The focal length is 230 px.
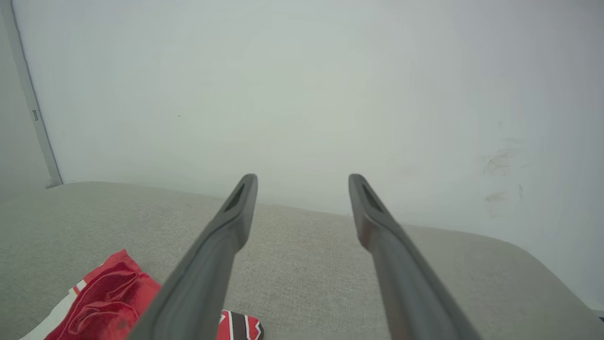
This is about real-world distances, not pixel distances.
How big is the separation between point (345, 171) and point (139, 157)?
67.5cm

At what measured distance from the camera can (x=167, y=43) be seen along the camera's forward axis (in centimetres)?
61.8

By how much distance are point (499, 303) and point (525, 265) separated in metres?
0.144

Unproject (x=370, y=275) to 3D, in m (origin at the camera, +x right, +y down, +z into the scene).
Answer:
(0.097, 0.151, 0.315)

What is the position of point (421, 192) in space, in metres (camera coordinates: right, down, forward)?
(0.313, 0.068, 0.590)

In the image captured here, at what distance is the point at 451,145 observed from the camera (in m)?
0.541

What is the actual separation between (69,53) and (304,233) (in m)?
0.935

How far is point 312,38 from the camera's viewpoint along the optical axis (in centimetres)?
53.6

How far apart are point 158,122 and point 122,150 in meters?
0.200

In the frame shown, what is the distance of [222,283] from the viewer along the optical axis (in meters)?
0.068

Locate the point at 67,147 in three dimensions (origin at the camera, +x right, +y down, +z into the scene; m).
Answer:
(-0.875, -0.069, 0.829)

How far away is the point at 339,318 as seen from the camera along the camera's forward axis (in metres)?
0.252

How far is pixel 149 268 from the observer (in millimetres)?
307

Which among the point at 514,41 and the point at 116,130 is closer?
the point at 514,41

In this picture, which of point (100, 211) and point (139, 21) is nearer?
point (100, 211)

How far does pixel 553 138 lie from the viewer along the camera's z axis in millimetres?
486

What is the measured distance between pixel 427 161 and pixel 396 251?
1.877 ft

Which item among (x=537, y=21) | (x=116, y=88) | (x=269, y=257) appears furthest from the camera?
(x=116, y=88)

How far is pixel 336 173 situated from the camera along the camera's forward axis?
62.2 centimetres

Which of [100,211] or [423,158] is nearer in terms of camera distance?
[100,211]

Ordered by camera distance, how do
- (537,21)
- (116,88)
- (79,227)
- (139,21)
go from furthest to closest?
1. (116,88)
2. (139,21)
3. (537,21)
4. (79,227)

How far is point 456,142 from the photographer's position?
0.537m

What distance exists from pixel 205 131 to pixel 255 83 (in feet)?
0.701
